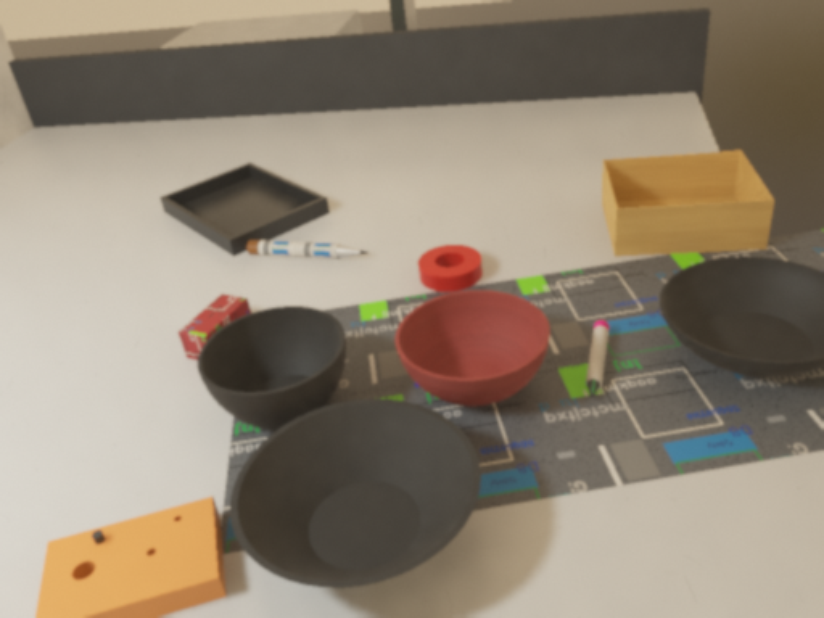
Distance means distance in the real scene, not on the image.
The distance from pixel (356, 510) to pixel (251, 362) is 8.0 inches.
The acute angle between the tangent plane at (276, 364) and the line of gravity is 35 degrees.
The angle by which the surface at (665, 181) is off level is 90 degrees.
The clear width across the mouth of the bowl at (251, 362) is 4.7 inches.
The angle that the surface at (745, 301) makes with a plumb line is 50 degrees.
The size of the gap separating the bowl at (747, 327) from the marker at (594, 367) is 2.0 inches.
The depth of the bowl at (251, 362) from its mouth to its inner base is 2.3 inches.
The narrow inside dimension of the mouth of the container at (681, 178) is 5.0 inches.
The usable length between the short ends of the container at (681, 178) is 5.9 inches.
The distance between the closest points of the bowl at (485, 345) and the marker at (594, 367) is 1.6 inches.
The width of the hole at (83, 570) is 0.6 inches.
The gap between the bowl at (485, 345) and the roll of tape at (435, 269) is 3.6 inches.
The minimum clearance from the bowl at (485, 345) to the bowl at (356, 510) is 1.1 inches.
